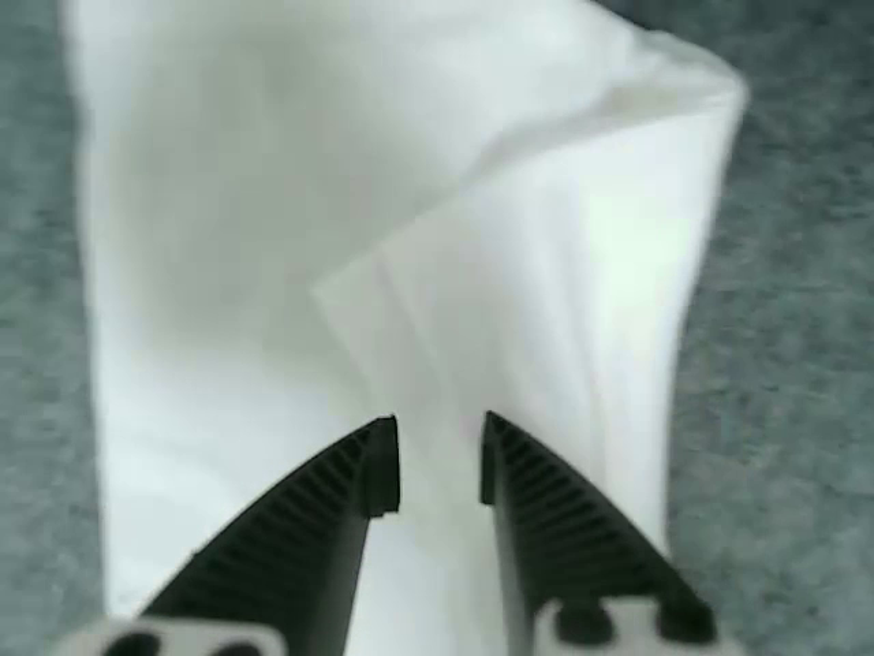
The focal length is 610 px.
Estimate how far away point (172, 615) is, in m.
0.078
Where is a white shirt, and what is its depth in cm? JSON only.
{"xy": [410, 205], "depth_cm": 14.4}
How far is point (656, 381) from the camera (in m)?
0.147
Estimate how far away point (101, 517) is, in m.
0.176
